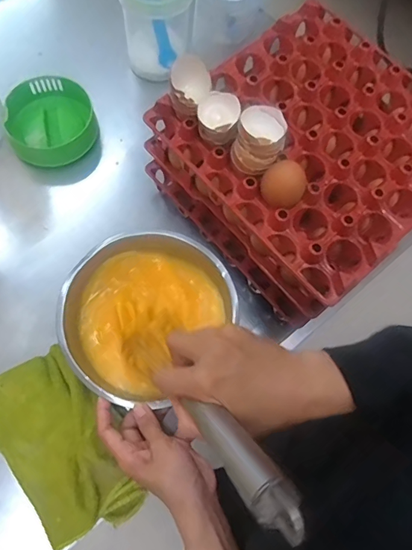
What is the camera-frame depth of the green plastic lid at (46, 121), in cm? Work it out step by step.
Edges: (4, 124), (98, 124)
Actual span across the view ≈ 13.6 cm
Span in the image = 98 − 4 = 94 px
Focal length ≈ 430 px
Distance from the camera = focal length × actual span ÷ span in the image = 430 × 13.6 ÷ 94 = 62.2 cm
